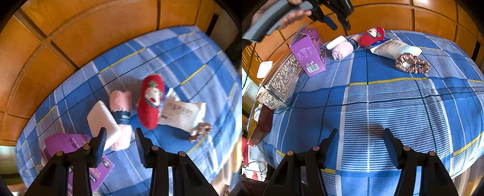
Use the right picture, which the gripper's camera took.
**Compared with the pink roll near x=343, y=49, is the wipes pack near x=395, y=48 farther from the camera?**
No

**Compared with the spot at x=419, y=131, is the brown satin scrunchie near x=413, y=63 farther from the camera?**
Yes

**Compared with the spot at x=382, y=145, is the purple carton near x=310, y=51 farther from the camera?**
Yes

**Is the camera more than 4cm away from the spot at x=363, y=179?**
Yes

